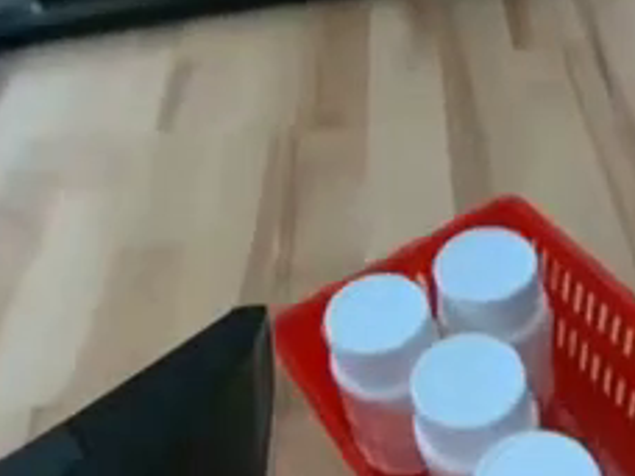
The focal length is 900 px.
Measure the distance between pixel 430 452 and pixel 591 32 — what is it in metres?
0.337

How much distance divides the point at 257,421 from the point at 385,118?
1.380 feet

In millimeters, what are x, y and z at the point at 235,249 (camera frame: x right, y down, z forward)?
(-40, 5, 455)

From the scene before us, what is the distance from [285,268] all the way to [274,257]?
10 millimetres

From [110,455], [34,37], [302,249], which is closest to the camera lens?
[110,455]

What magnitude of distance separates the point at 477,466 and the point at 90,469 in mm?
218

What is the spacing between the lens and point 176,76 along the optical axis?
58.8 cm

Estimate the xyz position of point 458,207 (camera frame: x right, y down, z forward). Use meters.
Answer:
(0.070, -0.015, 0.440)

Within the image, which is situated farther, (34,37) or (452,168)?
(34,37)

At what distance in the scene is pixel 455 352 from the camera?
0.283m

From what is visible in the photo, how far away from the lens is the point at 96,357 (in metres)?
0.422

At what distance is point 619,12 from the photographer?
1.749ft

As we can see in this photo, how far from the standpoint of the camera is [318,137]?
1.661ft

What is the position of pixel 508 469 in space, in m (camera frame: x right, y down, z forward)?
(0.053, 0.064, 0.251)

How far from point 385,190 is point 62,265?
0.556ft

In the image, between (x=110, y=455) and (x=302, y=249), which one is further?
(x=302, y=249)

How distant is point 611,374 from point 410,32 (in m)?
0.305

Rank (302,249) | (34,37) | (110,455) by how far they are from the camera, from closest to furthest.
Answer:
(110,455) → (302,249) → (34,37)

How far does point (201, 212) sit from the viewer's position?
48.1 cm

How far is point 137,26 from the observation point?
0.647m

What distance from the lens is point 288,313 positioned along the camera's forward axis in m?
0.334

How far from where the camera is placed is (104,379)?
0.410 m
